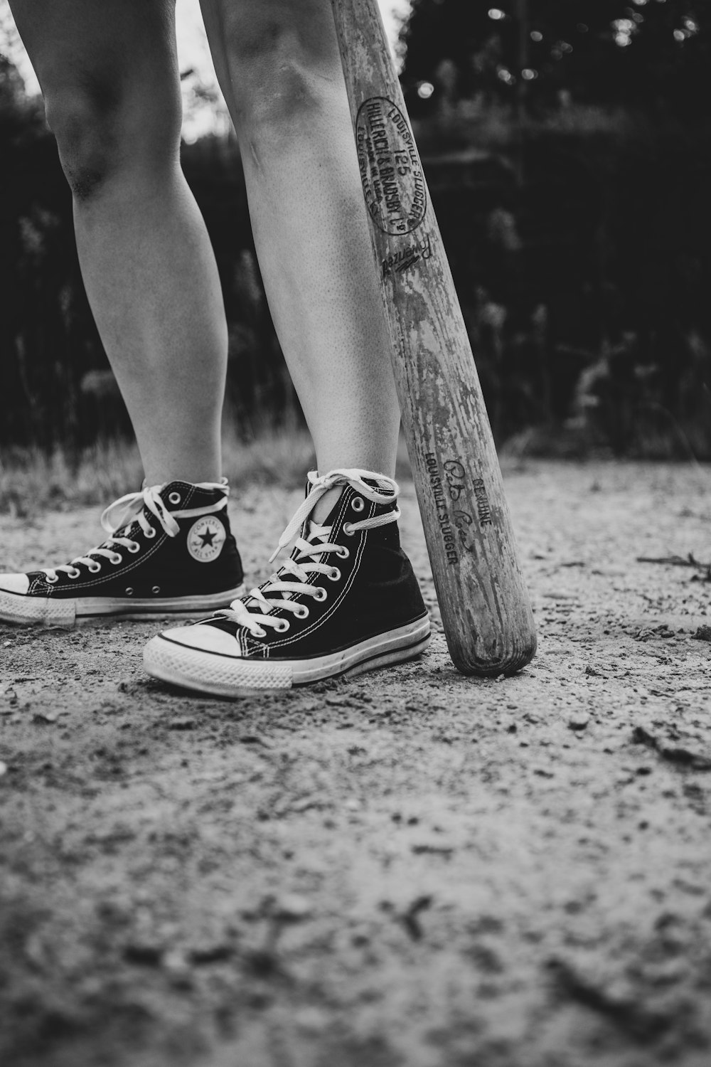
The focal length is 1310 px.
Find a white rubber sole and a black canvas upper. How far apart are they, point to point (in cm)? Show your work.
White rubber sole: at (277, 671), depth ≈ 100.9 cm
Black canvas upper: at (350, 595), depth ≈ 105.5 cm
Offset in the image plane ≈ 7.9 cm
Depth offset = 105.5 − 100.9 = 4.6 cm
Distance = √(offset in the image plane² + depth offset²) = √(7.9² + 4.6²) = 9.1 cm
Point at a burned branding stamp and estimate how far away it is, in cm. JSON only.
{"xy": [389, 168], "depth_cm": 101.3}
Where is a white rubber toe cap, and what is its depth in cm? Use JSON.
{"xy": [205, 639], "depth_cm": 100.2}
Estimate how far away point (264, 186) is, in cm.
108.0
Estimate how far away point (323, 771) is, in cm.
87.1
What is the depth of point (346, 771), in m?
0.873
